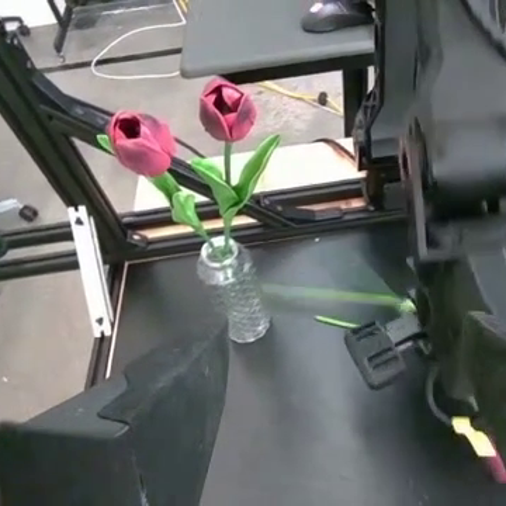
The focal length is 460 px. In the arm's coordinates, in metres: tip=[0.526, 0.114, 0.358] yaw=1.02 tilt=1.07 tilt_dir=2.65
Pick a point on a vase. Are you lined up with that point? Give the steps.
Vase: at (225, 267)
Where the gripper would land if lowered straight down: below the picture
Error right in the picture ≈ -0.117 m
Error up in the picture ≈ 0.205 m
Picture right, in the arm's axes = (cos(yaw), sin(yaw)) = (cos(1.02), sin(1.02)) = (0.523, 0.852)
Picture up, in the arm's axes = (-sin(yaw), cos(yaw)) = (-0.852, 0.523)
Move = error right * picture right + error up * picture up = -0.117 * (0.523, 0.852) + 0.205 * (-0.852, 0.523) = (-0.236, 0.008) m
Target = tip + move = (0.526, 0.114) + (-0.236, 0.008) = (0.290, 0.122) m
Distance to move = sqrt((-0.236)^2 + 0.008^2) = 0.236 m
Lined up (within 0.02 m)? 0.236 >= 0.02, so no
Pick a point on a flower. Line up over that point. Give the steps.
Flower: at (228, 111)
Where the gripper would land if lowered straight down: below the picture
Error right in the picture ≈ -0.067 m
Error up in the picture ≈ 0.180 m
Picture right, in the arm's axes = (cos(yaw), sin(yaw)) = (cos(1.02), sin(1.02)) = (0.523, 0.852)
Picture up, in the arm's axes = (-sin(yaw), cos(yaw)) = (-0.852, 0.523)
Move = error right * picture right + error up * picture up = -0.067 * (0.523, 0.852) + 0.180 * (-0.852, 0.523) = (-0.188, 0.037) m
Target = tip + move = (0.526, 0.114) + (-0.188, 0.037) = (0.338, 0.151) m
Distance to move = sqrt((-0.188)^2 + 0.037^2) = 0.192 m
Already lined up (within 0.02 m)? 0.192 >= 0.02, so no
